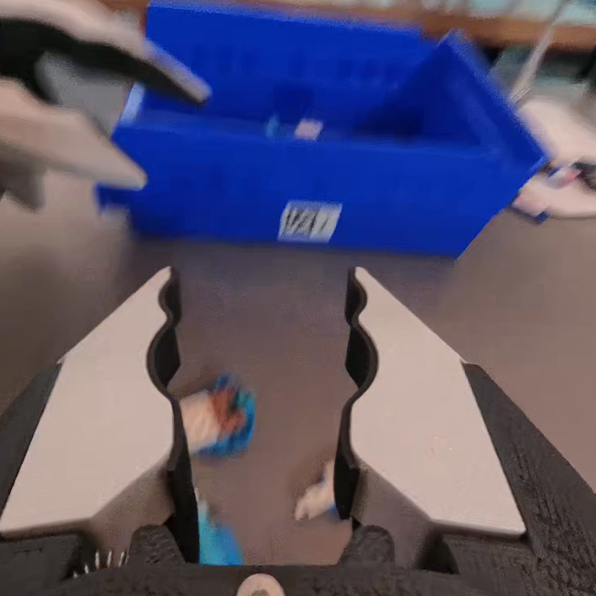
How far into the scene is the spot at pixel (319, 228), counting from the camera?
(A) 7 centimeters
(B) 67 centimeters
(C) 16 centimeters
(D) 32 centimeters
(D) 32 centimeters
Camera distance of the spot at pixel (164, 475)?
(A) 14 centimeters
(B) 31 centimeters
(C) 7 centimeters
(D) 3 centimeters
(C) 7 centimeters
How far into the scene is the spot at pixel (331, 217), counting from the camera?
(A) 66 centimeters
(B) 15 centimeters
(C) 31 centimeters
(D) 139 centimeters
(C) 31 centimeters
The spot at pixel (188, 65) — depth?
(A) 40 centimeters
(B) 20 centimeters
(A) 40 centimeters
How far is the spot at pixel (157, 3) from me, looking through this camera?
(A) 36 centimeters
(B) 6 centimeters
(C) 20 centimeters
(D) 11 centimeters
(A) 36 centimeters
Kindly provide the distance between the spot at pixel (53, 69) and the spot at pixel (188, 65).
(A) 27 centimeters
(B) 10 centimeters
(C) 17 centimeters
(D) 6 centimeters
(C) 17 centimeters
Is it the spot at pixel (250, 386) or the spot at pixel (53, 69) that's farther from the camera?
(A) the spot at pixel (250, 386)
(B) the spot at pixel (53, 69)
(B) the spot at pixel (53, 69)
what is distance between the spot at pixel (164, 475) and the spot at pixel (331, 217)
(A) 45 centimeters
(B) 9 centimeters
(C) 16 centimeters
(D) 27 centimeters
(D) 27 centimeters
